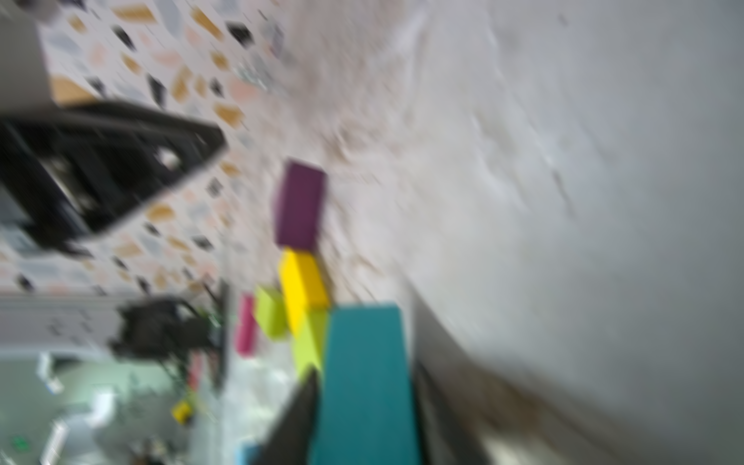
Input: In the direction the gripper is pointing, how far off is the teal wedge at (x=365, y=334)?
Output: 0.6 centimeters.
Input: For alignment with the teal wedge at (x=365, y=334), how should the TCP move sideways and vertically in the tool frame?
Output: 0.1 centimeters to the left, 1.5 centimeters up.
